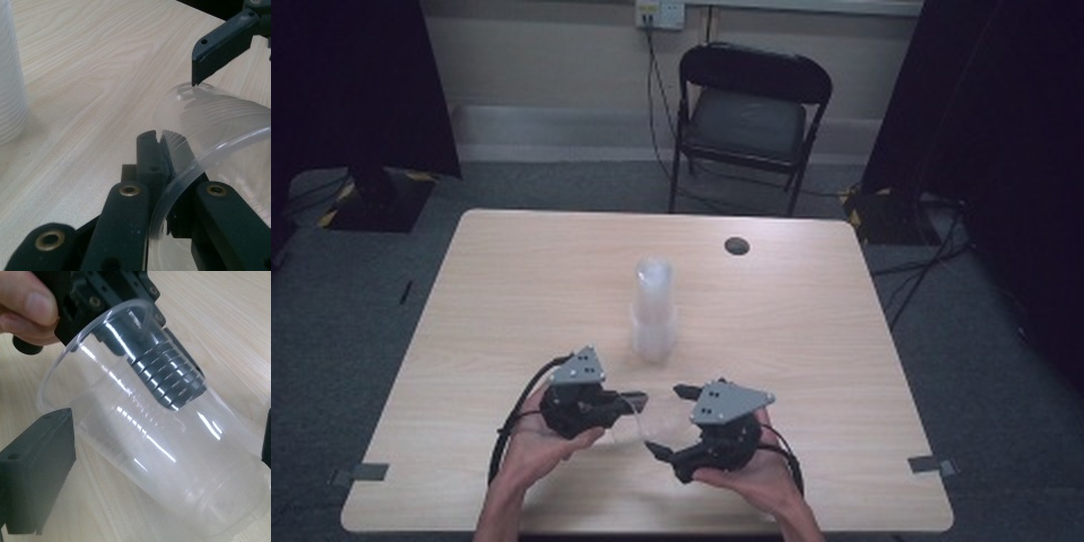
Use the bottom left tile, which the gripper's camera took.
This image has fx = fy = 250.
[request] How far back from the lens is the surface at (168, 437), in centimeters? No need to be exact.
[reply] Somewhere near 11 cm.
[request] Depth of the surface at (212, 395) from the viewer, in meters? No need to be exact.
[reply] Depth: 0.12 m.
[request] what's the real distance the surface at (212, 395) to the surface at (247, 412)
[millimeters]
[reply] Approximately 126 mm.
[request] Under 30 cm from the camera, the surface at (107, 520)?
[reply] yes
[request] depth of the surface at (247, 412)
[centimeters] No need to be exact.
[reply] It's about 23 cm away.
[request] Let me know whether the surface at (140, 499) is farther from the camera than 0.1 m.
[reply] yes
